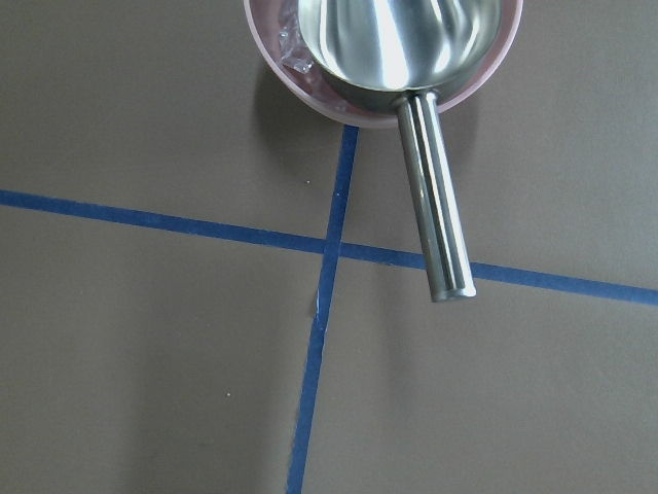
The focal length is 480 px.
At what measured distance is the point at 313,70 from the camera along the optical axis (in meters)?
0.281

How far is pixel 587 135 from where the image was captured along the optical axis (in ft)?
1.044

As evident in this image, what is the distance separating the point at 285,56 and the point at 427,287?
170 millimetres

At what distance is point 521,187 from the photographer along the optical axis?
0.316 meters

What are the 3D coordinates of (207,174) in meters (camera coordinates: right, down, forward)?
(-0.082, -0.047, 0.316)

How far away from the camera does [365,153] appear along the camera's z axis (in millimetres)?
318

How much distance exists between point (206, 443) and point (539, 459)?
21.4 cm

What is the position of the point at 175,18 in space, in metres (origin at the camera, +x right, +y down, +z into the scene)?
(-0.105, -0.155, 0.323)

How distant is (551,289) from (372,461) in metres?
0.161

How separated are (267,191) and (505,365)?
19.2cm

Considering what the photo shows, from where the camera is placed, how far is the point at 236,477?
0.304 metres

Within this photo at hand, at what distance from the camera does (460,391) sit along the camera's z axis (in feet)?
1.009

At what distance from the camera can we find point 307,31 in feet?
0.769

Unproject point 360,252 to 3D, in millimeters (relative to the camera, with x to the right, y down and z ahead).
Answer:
(20, 5, 313)

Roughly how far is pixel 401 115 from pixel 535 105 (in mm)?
147

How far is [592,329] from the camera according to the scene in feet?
1.018

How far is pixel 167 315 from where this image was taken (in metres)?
0.311

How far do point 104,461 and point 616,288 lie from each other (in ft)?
1.152
